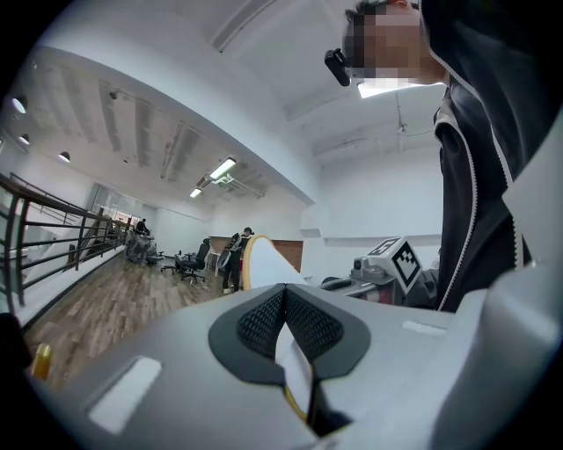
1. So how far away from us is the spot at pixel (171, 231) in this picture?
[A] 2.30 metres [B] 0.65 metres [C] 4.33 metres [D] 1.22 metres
C
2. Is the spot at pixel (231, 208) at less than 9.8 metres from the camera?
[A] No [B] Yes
B
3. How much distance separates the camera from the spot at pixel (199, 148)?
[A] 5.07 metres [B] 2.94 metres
B
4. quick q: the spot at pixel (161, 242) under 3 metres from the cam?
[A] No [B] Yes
A
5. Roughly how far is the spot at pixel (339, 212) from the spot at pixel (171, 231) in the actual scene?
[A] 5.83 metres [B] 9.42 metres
A
